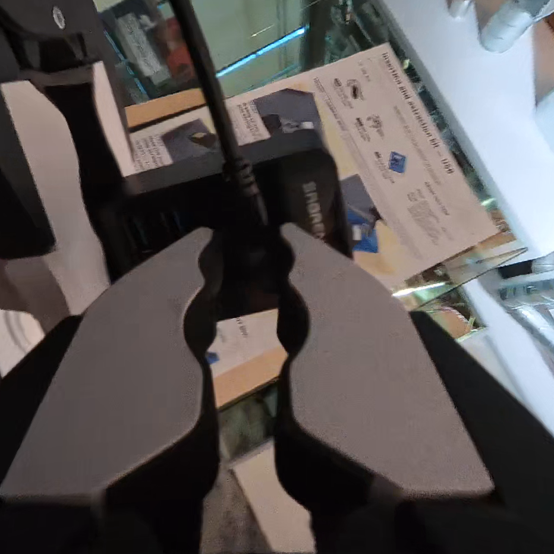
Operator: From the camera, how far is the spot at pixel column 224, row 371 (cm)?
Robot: 49
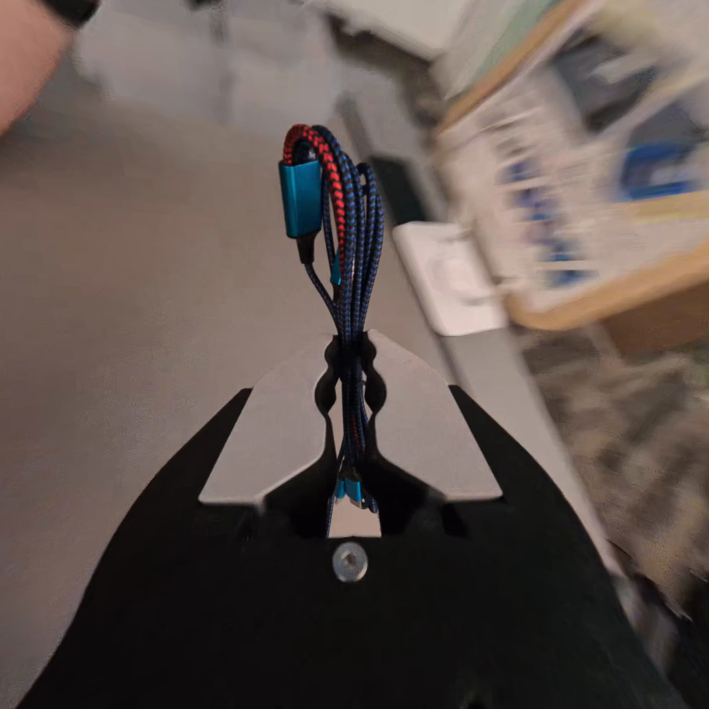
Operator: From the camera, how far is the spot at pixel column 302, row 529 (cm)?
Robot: 28
